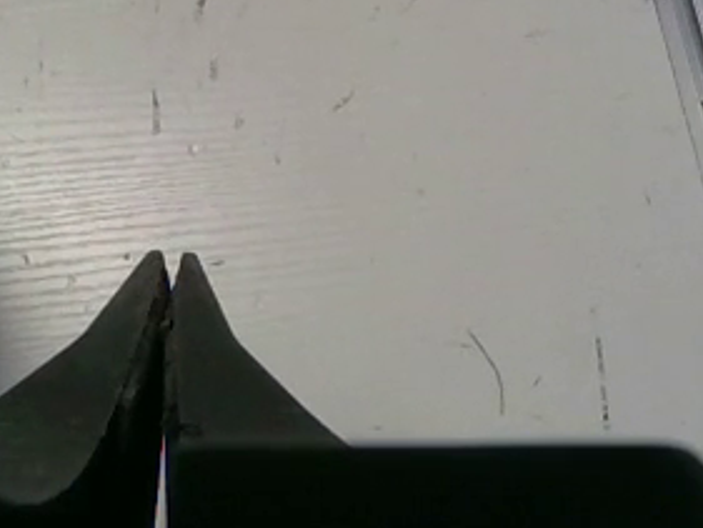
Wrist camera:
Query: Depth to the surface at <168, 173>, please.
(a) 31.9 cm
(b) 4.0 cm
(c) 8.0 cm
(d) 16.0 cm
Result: a
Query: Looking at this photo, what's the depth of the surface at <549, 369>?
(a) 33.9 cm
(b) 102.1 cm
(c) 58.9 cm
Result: a
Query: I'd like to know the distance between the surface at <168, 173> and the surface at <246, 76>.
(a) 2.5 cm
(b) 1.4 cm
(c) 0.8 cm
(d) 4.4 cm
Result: d
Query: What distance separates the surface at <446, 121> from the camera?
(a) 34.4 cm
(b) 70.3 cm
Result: a
